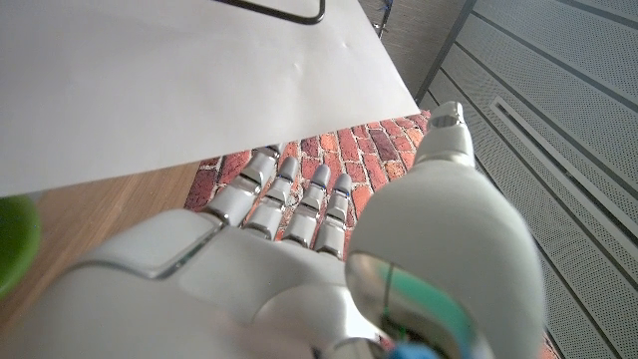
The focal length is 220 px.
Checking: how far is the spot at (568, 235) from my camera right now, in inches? about 40.4 inches
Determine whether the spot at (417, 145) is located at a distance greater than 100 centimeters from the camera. no
